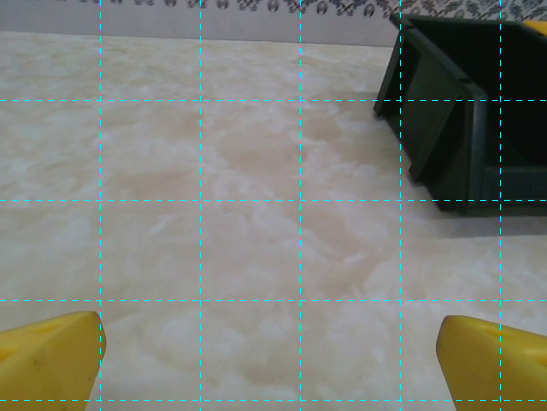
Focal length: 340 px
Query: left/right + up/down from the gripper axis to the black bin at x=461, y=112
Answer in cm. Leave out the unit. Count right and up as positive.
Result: [11.3, 3.6]
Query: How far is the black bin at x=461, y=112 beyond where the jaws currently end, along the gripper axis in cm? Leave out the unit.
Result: 13.4
